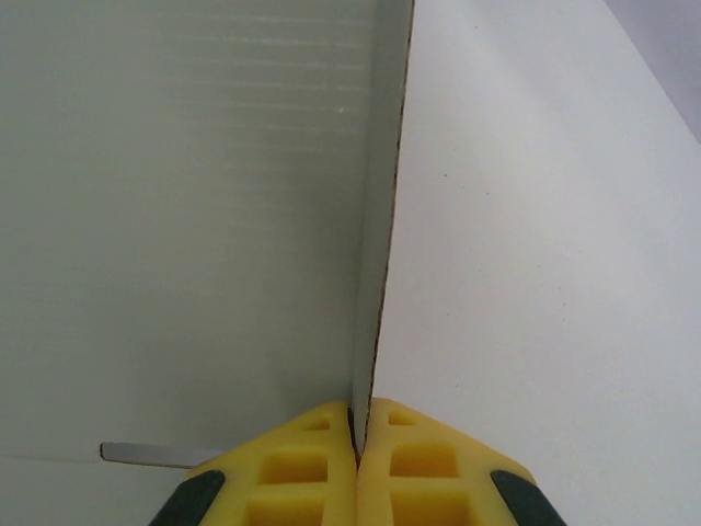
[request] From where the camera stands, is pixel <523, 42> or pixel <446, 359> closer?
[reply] Pixel <446, 359>.
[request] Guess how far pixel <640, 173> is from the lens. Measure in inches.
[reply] 11.8 inches.
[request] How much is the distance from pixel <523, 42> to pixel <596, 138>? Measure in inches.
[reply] 3.2 inches.
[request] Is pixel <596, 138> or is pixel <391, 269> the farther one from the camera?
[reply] Pixel <596, 138>.
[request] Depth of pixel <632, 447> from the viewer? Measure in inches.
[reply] 9.1 inches.
